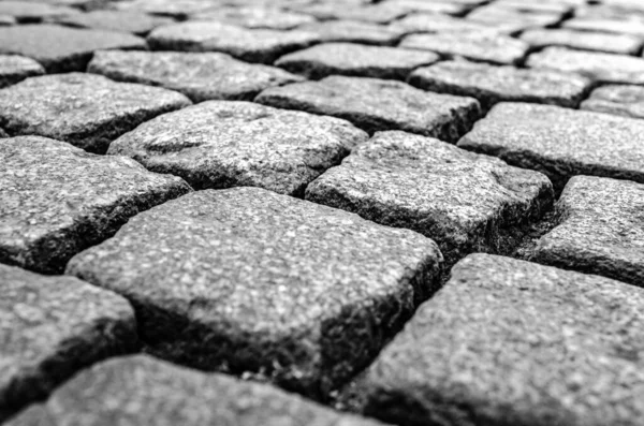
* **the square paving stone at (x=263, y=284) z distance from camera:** 33.3 cm.
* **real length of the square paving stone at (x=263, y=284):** 12.0 cm.
